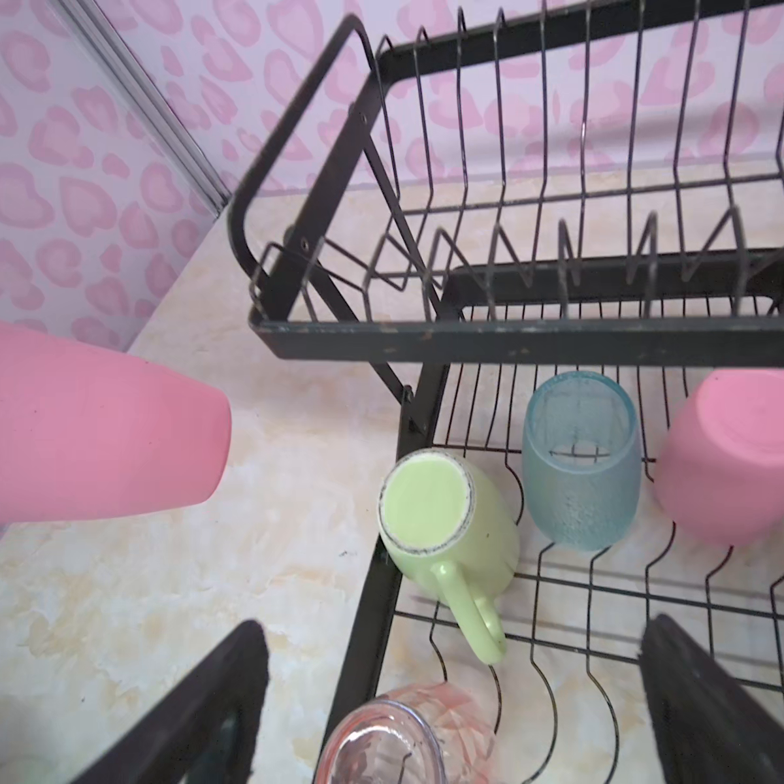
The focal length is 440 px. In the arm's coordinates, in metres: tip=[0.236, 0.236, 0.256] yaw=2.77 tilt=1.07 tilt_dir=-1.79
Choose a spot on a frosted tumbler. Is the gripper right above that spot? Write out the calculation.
Frosted tumbler: at (581, 431)
Spot straight below the gripper: (548, 682)
Gap right in the picture ≈ 0.043 m
Gap up in the picture ≈ 0.102 m
Picture right, in the arm's axes = (cos(yaw), sin(yaw)) = (cos(2.77), sin(2.77)) = (-0.932, 0.363)
Picture up, in the arm's axes = (-sin(yaw), cos(yaw)) = (-0.363, -0.932)
Move = gap right · picture right + gap up · picture up = 0.043 · (-0.932, 0.363) + 0.102 · (-0.363, -0.932) = (-0.077, -0.079) m
Goal = tip + move = (0.236, 0.236) + (-0.077, -0.079) = (0.159, 0.157) m
Distance to move = √((-0.077)² + (-0.079)²) = 0.110 m
Lined up (within 0.02 m)? 0.110 ≥ 0.02, so no
